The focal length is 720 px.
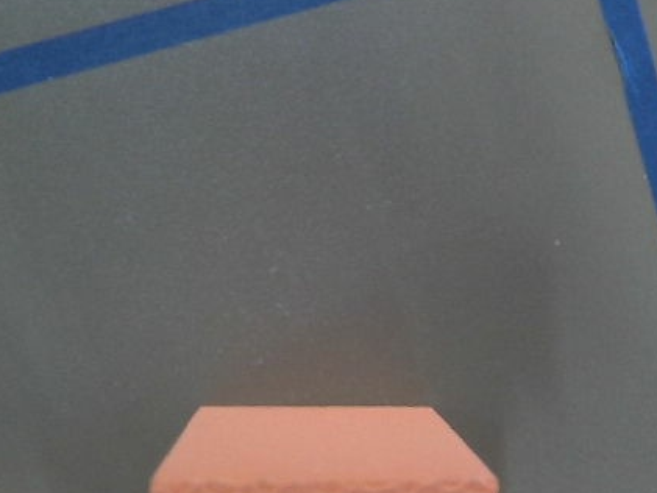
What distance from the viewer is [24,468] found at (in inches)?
7.18

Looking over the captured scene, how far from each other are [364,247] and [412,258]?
0.043ft

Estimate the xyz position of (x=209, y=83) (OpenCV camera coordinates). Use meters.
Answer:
(-0.031, -0.042, 0.187)

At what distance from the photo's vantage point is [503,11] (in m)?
0.19

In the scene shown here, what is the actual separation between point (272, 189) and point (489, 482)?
0.09m

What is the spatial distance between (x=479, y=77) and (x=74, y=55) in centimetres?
10.5

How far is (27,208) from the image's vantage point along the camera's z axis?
0.601ft

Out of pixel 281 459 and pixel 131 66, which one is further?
pixel 131 66

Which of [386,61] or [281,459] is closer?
[281,459]

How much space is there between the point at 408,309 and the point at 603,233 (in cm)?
5.6

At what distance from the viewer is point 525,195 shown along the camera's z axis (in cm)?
19.1

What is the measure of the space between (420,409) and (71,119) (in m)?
0.12

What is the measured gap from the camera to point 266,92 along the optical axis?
187 mm

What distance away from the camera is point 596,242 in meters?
0.19

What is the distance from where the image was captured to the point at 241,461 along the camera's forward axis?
134 mm

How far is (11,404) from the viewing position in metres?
0.18

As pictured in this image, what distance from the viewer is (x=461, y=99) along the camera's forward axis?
190 mm

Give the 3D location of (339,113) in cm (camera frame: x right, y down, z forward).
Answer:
(0.3, -3.5, 18.8)

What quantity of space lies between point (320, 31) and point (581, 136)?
7.4 cm

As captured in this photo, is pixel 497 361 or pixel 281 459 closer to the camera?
pixel 281 459

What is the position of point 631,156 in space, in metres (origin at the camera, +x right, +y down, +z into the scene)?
(0.080, -0.024, 0.193)
